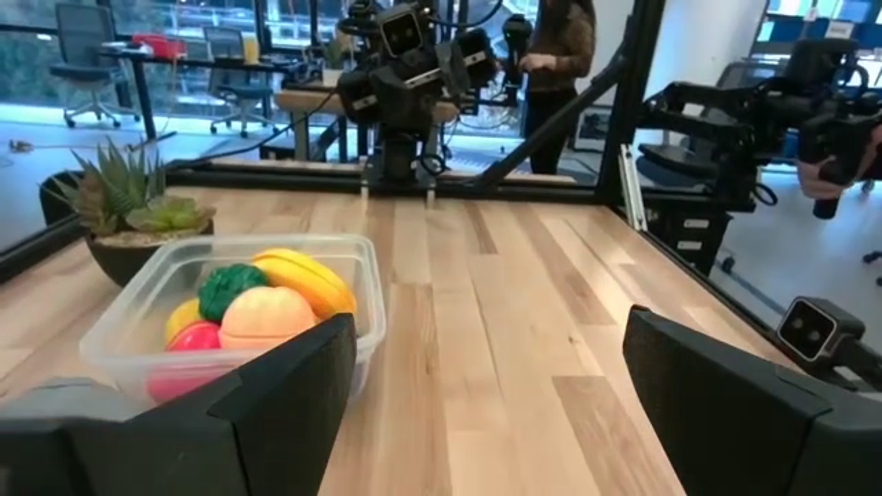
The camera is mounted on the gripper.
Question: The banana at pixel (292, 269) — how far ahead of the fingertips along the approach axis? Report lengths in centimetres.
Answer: Along the gripper's pointing direction, the banana at pixel (292, 269) lies ahead of the fingertips by 21.3 cm.

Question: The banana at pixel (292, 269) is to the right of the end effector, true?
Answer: No.

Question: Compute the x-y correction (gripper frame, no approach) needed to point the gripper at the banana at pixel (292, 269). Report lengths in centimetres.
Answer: The alignment correction needed for the banana at pixel (292, 269) in gripper coordinates is 12.5 cm left and 7.1 cm down.

